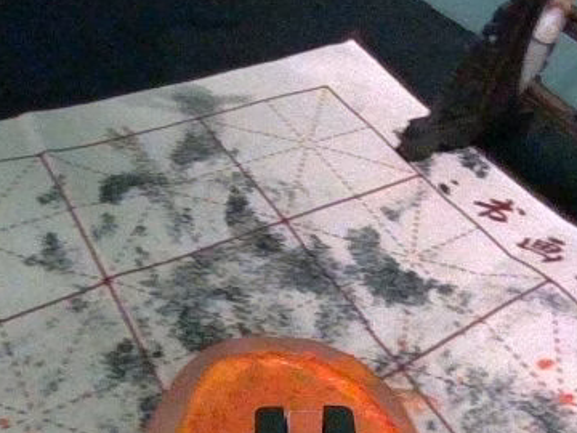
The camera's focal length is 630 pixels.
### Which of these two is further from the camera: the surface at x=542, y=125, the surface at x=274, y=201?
Looks like the surface at x=542, y=125.

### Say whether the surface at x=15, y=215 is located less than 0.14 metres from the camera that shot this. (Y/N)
N

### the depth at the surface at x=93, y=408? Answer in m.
0.247 metres, roughly.

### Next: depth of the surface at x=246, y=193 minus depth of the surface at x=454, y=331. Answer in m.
Roughly 0.050 metres farther from the camera.

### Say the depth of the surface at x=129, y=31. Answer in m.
I'd estimate 0.446 metres.

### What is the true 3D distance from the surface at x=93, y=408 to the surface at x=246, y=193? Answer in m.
Just about 0.144 metres.

